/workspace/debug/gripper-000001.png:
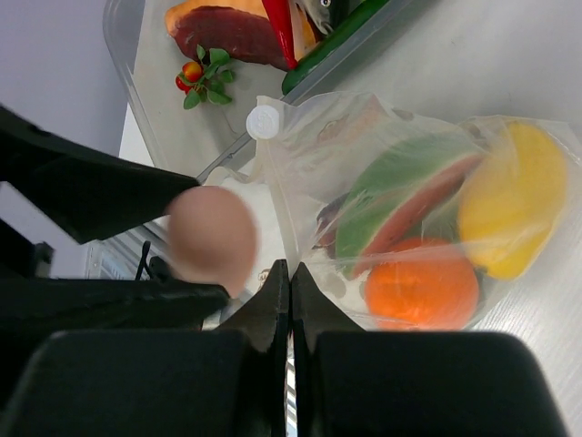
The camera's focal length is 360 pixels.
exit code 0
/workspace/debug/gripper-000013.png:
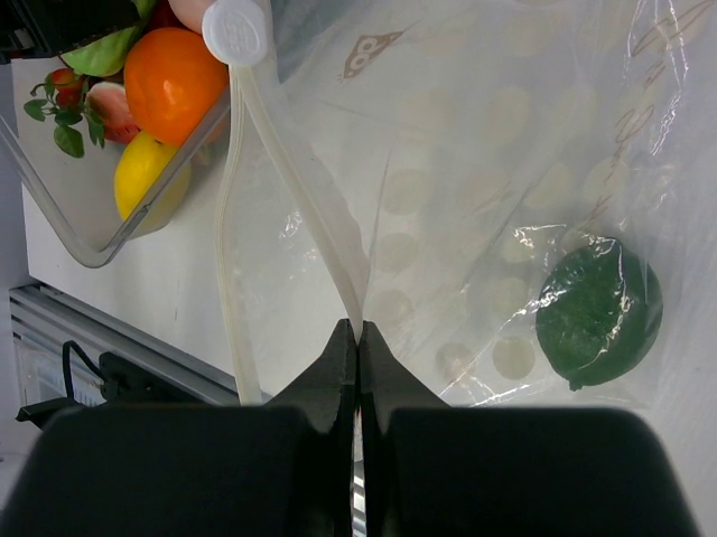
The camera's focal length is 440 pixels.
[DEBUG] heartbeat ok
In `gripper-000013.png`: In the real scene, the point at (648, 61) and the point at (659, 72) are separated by 0.3in, point to point.
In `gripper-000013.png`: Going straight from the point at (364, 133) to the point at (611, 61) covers 6.7in.
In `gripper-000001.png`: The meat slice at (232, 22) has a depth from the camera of 17.1in.
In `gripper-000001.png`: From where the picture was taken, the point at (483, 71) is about 12.4in away.
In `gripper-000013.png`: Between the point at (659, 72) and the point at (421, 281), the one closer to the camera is the point at (659, 72).
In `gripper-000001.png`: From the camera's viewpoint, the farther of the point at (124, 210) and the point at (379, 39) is the point at (379, 39).
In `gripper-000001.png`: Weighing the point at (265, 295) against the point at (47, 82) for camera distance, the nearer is the point at (265, 295).
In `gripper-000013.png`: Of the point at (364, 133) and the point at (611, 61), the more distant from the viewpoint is the point at (364, 133).
